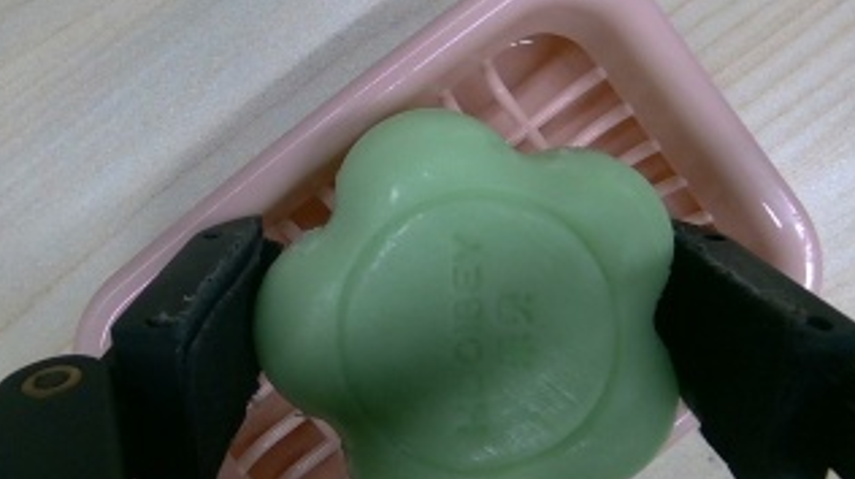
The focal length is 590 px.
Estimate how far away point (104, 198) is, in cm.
13.2
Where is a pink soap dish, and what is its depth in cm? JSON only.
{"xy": [556, 58], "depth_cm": 11.8}
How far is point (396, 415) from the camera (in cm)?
7.8
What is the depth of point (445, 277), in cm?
7.6
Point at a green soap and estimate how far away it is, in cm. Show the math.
Position in the image: (455, 334)
Edges: (257, 328), (650, 320)
Size in pixels = √((650 - 257)² + (328 - 320)²) = 393 px
True size ≈ 5.4 cm
Distance = focal length · true size / size in pixels = 590 · 5.4 / 393 = 8.1 cm
